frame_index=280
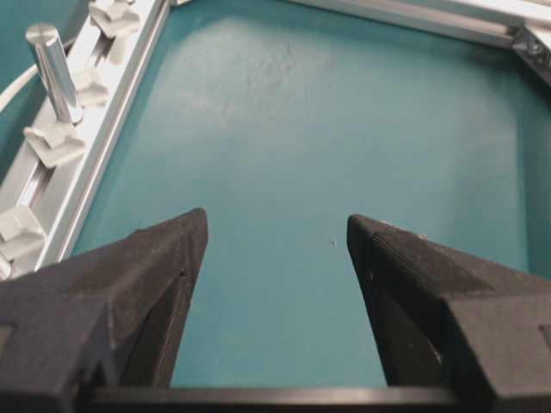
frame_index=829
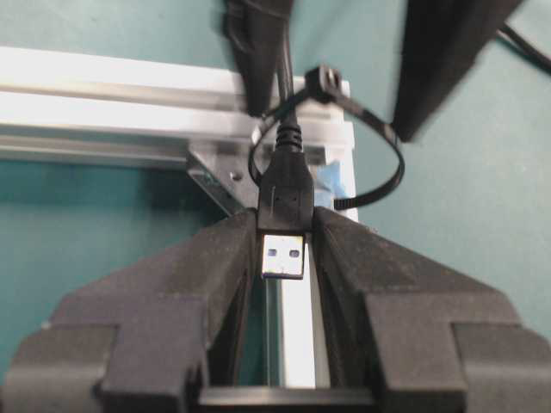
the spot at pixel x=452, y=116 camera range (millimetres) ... 255
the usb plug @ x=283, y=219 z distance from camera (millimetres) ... 140
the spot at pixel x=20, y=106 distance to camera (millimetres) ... 181
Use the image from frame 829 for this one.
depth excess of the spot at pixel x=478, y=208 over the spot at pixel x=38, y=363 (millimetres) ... 148
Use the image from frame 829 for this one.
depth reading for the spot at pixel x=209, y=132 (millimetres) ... 190
